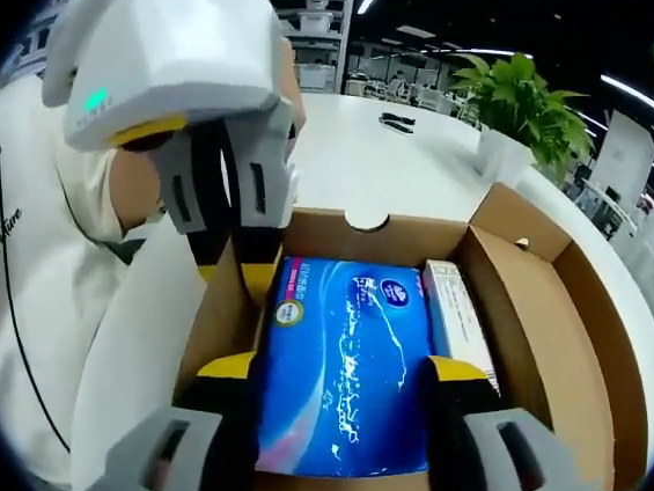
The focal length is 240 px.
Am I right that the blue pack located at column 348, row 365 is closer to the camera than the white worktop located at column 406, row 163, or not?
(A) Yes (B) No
A
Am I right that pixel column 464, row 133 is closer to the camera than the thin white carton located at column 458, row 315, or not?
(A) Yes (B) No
B
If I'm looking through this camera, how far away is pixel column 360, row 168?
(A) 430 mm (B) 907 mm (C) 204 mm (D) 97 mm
A
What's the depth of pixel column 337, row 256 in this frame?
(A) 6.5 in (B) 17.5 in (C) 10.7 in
A
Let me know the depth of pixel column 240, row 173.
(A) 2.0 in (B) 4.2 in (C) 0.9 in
B
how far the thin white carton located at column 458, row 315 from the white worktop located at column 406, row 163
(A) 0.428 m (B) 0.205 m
A
